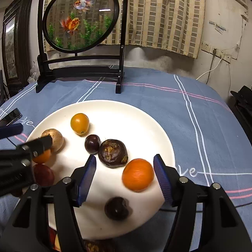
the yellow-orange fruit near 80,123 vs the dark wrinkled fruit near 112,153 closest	dark wrinkled fruit
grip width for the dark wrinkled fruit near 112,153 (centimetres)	4.3
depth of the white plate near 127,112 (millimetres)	243
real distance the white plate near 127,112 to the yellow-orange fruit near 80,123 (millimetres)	97
